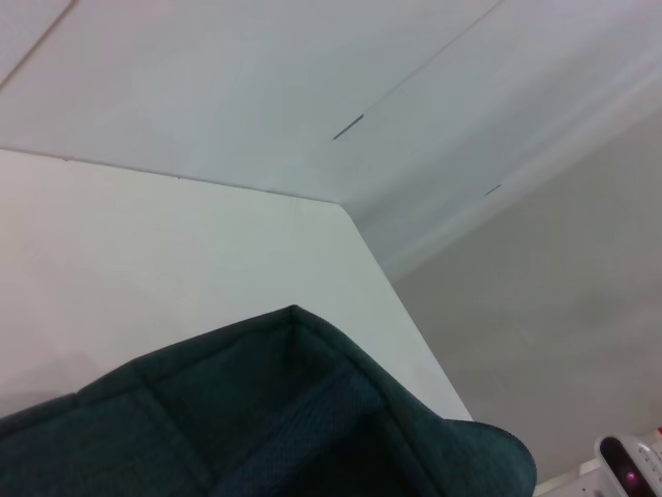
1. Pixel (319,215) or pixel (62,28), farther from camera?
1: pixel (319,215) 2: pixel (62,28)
1
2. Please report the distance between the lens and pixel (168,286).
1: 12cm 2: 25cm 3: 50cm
3
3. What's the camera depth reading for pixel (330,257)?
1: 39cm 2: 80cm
2
